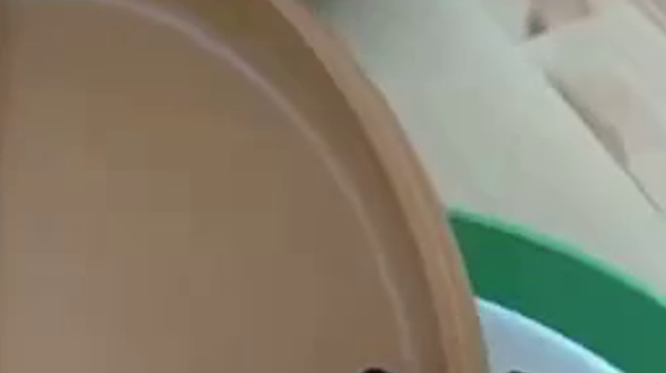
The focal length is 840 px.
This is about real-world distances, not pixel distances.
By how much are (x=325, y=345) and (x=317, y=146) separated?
2.8 centimetres

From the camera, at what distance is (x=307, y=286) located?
11.6cm

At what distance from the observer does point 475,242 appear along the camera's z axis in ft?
0.617

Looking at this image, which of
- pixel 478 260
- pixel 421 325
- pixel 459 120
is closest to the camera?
pixel 421 325

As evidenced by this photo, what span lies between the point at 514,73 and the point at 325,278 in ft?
0.586

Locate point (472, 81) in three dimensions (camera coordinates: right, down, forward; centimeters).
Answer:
(4.6, -3.4, 27.7)

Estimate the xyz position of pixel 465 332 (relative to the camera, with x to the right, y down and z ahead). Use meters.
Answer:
(0.015, 0.016, 0.092)

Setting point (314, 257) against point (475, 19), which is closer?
point (314, 257)

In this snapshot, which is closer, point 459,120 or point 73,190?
point 73,190

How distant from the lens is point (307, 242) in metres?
0.117

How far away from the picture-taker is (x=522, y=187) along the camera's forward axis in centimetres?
24.6

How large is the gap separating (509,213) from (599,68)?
2.60 inches

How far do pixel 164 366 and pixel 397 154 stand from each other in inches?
1.91

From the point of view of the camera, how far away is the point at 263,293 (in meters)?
0.118

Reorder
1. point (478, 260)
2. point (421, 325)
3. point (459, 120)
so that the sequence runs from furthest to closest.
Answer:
point (459, 120), point (478, 260), point (421, 325)

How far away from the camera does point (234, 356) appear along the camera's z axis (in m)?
0.118

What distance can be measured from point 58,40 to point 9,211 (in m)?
0.028

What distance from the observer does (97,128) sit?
0.427 feet

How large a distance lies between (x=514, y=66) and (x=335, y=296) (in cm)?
18.2

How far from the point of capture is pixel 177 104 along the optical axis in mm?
127

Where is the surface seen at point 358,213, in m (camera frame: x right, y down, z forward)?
(0.004, 0.004, 0.115)

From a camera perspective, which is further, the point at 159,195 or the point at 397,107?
the point at 397,107

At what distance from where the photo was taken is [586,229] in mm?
233
